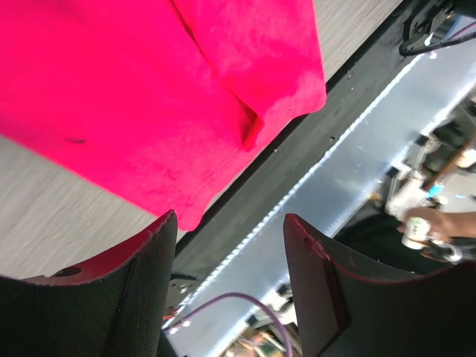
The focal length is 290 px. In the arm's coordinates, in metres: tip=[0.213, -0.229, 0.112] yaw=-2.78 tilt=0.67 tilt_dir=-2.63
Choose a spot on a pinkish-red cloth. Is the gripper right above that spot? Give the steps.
Pinkish-red cloth: at (152, 97)
Spot straight below the gripper: (146, 128)
Offset right in the image ≈ 0.009 m
Offset up in the image ≈ 0.021 m
Image right, in the arm's axes = (cos(yaw), sin(yaw)) = (cos(-2.78), sin(-2.78)) = (-0.935, -0.354)
Image up, in the arm's axes = (-sin(yaw), cos(yaw)) = (0.354, -0.935)
Move = offset right * image right + offset up * image up = 0.009 * (-0.935, -0.354) + 0.021 * (0.354, -0.935) = (-0.001, -0.023) m
New position = tip + move = (0.213, -0.229) + (-0.001, -0.023) = (0.212, -0.252) m
Distance to move = sqrt((-0.001)^2 + (-0.023)^2) = 0.023 m
Lined up (within 0.02 m)? 0.023 >= 0.02, so no
